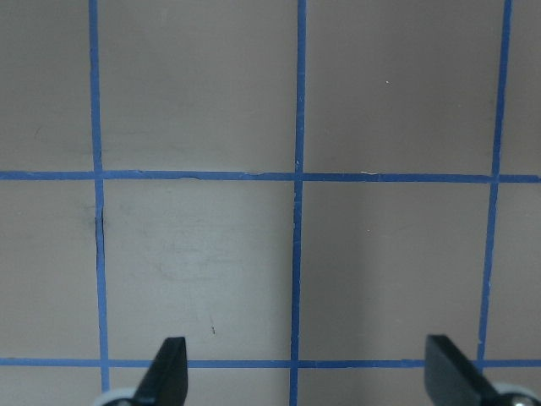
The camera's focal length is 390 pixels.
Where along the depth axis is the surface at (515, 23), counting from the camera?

0.461 meters

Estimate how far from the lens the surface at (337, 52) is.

0.461 meters

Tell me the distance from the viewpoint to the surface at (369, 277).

0.490 meters

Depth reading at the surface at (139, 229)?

0.479 meters

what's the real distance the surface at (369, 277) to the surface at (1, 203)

0.460 meters

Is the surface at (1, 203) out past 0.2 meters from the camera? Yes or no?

Yes

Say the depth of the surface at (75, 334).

0.490 meters

